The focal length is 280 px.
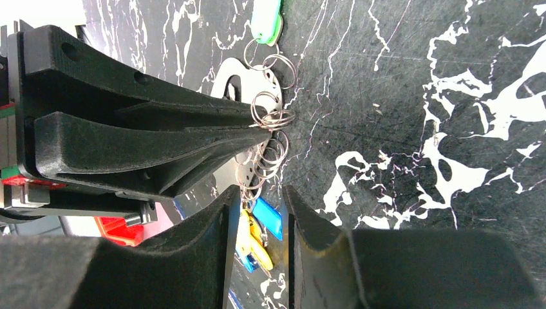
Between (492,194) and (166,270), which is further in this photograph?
(492,194)

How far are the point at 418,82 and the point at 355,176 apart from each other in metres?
0.06

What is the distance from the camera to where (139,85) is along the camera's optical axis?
0.14 m

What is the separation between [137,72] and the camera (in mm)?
138

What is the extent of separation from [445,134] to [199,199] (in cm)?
28.6

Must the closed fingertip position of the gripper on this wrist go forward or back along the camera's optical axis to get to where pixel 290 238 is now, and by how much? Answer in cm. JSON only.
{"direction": "back", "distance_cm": 6.6}

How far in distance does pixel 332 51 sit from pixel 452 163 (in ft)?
0.26

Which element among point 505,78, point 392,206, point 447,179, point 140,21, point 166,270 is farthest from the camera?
point 140,21

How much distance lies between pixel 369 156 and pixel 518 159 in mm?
61

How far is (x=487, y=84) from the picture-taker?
10.3 centimetres

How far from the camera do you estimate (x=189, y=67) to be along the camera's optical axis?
268mm

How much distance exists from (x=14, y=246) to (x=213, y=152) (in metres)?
0.14

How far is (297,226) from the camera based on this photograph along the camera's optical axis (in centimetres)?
8.6

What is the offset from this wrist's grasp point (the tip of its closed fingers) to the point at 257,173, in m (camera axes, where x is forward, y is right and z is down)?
(0.081, -0.005, -0.004)

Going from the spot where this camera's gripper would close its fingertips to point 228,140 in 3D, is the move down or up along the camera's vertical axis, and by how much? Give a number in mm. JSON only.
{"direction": "up", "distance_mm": 28}

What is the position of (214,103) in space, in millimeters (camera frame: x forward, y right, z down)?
(161, -34, -31)

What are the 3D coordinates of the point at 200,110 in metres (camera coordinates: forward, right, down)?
(0.155, -0.041, -0.026)

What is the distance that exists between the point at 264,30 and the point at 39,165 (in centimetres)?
13.6

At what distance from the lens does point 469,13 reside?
10.1cm

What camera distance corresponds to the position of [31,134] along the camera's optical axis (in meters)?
0.10

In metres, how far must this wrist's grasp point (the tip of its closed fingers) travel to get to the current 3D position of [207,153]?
0.04

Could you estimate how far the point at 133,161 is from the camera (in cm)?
12.1

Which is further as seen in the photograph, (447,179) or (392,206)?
(392,206)

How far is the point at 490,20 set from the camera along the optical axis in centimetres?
9.7

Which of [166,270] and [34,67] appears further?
[34,67]

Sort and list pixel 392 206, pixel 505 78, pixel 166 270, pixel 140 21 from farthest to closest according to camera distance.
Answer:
1. pixel 140 21
2. pixel 392 206
3. pixel 505 78
4. pixel 166 270

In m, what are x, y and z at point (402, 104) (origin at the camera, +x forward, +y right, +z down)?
(0.128, 0.059, -0.024)
